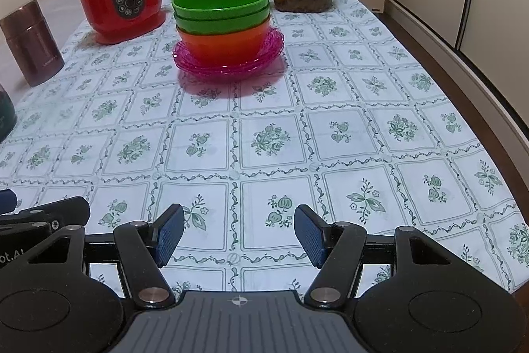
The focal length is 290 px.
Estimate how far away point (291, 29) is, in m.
0.58
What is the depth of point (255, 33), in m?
0.40
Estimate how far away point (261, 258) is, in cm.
24.2
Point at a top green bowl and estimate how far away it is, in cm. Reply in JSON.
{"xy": [214, 0], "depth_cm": 46.8}
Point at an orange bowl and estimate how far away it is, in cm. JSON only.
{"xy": [234, 48], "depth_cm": 40.6}
